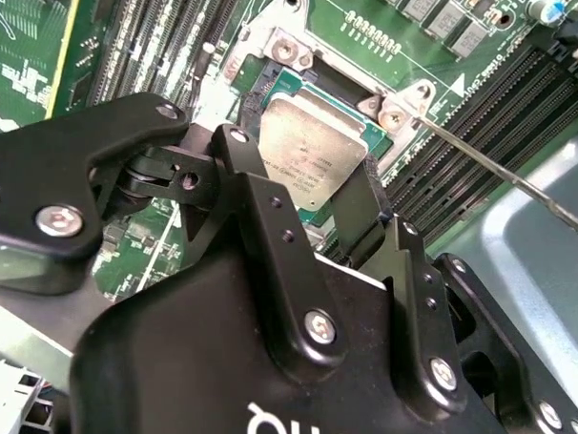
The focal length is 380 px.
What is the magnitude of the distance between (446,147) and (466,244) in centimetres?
5.1

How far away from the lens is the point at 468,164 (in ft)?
0.51

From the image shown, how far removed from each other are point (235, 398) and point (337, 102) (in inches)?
4.26

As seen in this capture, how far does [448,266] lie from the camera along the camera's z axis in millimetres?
125

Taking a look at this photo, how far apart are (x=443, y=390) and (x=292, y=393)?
0.03 m

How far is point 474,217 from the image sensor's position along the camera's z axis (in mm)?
174

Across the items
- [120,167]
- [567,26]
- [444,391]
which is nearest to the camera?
[444,391]

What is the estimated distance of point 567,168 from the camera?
15.1cm

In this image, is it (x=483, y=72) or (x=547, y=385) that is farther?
(x=483, y=72)

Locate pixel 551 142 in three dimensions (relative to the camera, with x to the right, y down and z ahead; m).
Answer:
(0.103, -0.029, 0.149)

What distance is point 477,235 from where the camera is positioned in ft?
0.57

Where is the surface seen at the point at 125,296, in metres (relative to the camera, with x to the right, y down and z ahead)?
(-0.092, 0.045, 0.211)

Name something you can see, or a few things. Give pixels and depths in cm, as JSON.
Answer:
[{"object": "cpu", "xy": [315, 157], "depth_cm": 15.0}, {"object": "thin metal locking lever", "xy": [504, 174], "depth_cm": 10.1}]

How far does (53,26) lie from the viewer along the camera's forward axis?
0.12m

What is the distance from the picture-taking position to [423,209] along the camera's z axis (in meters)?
0.17

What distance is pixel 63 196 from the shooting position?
0.07 m

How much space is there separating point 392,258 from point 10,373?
24.2cm

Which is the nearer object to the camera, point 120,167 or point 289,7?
point 120,167
